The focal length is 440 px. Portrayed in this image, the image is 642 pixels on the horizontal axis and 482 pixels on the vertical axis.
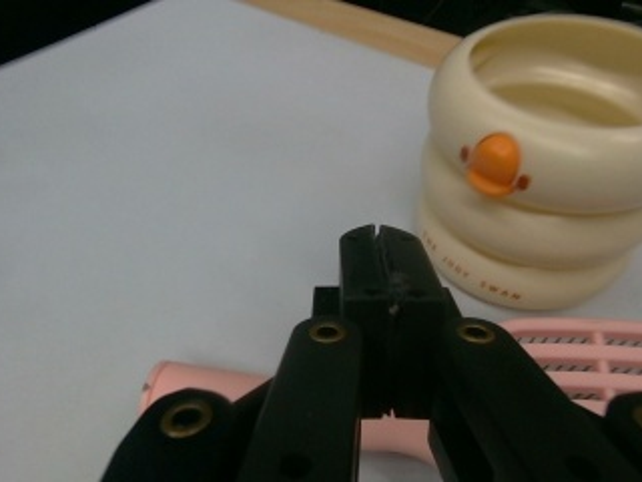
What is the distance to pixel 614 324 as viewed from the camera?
6.02 inches

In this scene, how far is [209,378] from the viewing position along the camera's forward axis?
0.533 ft

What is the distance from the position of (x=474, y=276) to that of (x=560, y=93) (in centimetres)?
8.9

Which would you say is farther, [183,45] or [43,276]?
[183,45]

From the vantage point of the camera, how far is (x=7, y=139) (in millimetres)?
325

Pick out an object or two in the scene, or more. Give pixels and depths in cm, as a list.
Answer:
- cup [572, 151]: 13.3 cm
- brush [612, 348]: 14.9 cm

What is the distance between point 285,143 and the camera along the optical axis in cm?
29.8

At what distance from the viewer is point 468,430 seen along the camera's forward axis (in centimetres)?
6.6

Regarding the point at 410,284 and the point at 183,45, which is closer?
the point at 410,284

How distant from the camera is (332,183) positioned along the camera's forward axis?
0.269 metres

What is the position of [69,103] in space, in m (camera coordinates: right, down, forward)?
(-0.201, -0.110, 0.352)

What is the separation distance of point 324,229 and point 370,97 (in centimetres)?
13.4

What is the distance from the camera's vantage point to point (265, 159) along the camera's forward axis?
288 millimetres

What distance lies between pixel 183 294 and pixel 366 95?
200 mm

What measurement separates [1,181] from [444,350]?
329 millimetres

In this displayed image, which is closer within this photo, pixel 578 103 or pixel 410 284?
pixel 410 284

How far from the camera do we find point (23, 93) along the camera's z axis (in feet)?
1.200

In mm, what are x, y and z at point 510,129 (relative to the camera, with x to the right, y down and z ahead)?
(62, -36, 140)
